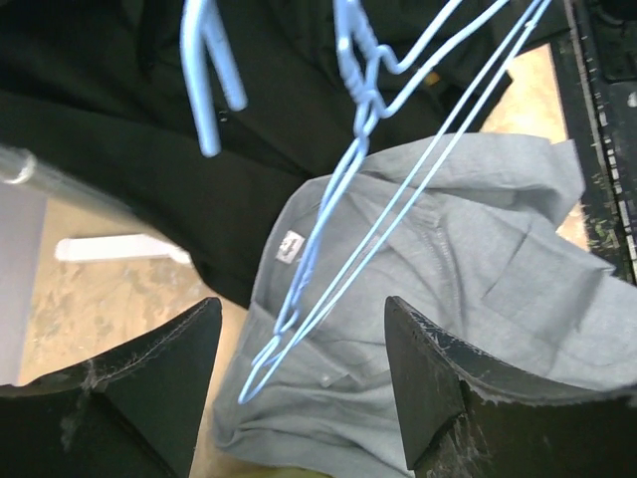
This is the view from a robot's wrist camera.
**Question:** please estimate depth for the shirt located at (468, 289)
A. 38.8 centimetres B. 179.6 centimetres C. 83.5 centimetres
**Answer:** A

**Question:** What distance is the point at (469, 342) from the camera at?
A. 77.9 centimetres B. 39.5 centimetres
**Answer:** B

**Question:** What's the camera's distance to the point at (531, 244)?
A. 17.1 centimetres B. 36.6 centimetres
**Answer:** B

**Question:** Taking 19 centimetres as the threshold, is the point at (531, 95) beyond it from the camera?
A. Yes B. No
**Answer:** A

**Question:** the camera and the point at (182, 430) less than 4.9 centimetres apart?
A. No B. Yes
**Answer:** A

